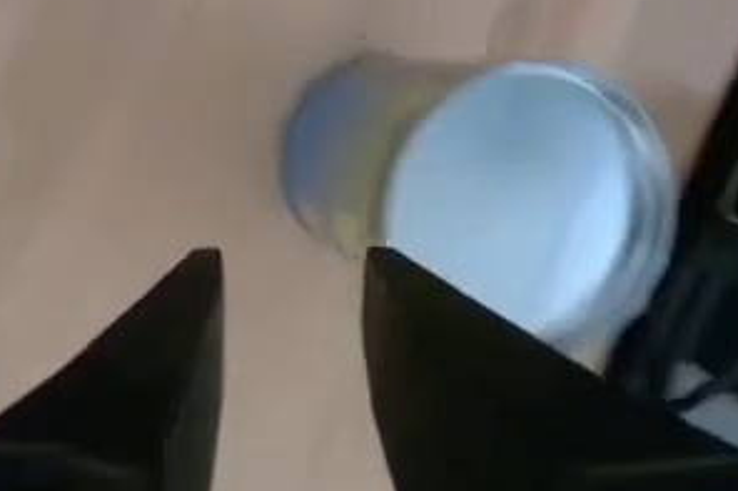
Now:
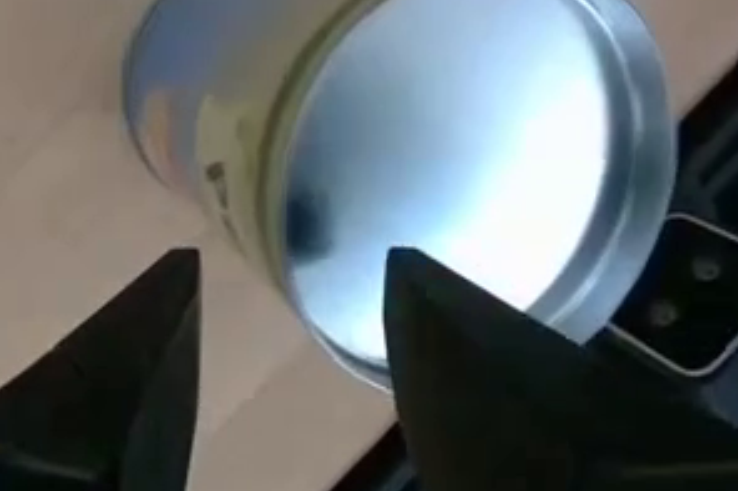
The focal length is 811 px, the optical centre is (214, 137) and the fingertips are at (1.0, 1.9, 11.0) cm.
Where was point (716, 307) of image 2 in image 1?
out of view
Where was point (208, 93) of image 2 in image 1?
[332, 196]
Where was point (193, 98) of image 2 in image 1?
[329, 206]
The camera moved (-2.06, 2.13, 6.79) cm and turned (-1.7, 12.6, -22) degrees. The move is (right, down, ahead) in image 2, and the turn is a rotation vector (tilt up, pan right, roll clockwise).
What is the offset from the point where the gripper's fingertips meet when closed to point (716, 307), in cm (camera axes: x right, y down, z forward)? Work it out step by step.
Match in image 1: out of view, so can't triangulate
Depth: about 21.8 cm
Right of the camera: about 13.7 cm
Down from the camera: about 4.6 cm
From the fingertips = (right, down, depth) - fingertips = (13.7, 4.6, 21.8) - (1.0, 1.9, 11.0) = (12.7, 2.7, 10.8) cm
Between the fingers? no
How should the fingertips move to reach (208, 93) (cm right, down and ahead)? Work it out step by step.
Match in image 1: (332, 196)
Lens distortion: small
Corrected for the turn = (332, 196) rotated by (1.7, -12.6, 22) degrees = (131, 178)
Parallax in y = 178 - 93 = 85 px
Pixels from centre = 178 - 137 = 41 px
Depth = (focal length * move down - pixels from centre * move ahead) / parallax = (811 * 2.13 - 41 * 6.79) / 85 = (1727.43 - 278.39) / 85 = 1449.04 / 85 = 17.0 cm
Right of the camera = (x - centre x) * depth / focal length = (208 - 214) * 17.0 / 811 = -0.1 cm
Down from the camera = (y - centre y) * depth / focal length = (93 - 137) * 17.0 / 811 = -0.9 cm
From the fingertips = (right, down, depth) - fingertips = (-0.1, -0.9, 17.0) - (1.0, 1.9, 11.0) = (-1.1, -2.8, 6.0) cm
Between the fingers? no
